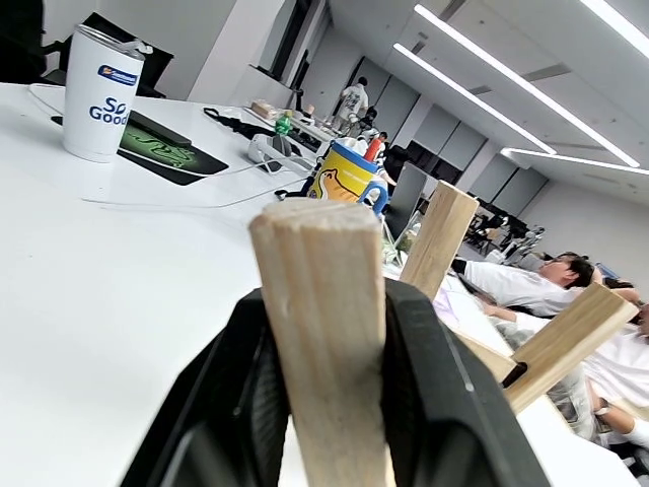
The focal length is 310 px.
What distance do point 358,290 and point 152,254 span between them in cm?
37.1

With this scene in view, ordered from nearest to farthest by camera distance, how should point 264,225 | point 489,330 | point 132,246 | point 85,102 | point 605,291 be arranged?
point 264,225 < point 605,291 < point 132,246 < point 85,102 < point 489,330

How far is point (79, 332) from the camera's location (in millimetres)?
241

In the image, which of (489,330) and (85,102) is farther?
(489,330)

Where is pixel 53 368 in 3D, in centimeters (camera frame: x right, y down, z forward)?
(-19.0, 7.0, 20.9)

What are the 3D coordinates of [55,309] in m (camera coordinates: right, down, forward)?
(-0.221, 0.035, 0.245)

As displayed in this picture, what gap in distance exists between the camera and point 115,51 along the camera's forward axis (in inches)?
15.94

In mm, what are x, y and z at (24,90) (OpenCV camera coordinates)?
(-563, -323, 553)

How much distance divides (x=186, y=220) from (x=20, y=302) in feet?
0.83

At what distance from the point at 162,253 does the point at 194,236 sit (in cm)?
7.2

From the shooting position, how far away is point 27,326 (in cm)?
22.4

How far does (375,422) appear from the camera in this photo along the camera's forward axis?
0.07m

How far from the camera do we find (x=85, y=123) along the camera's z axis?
43.7 cm

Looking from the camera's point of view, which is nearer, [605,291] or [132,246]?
[605,291]

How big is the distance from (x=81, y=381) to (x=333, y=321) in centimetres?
23.9

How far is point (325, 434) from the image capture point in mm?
77

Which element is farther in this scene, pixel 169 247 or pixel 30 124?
pixel 30 124

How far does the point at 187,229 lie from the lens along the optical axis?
17.56 inches

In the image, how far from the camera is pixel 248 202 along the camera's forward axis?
662 millimetres

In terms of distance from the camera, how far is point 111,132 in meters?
0.46

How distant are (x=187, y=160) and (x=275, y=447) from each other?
0.73 meters

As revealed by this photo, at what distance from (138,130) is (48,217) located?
1.456 ft

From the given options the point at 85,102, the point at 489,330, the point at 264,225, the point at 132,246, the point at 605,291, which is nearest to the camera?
the point at 264,225
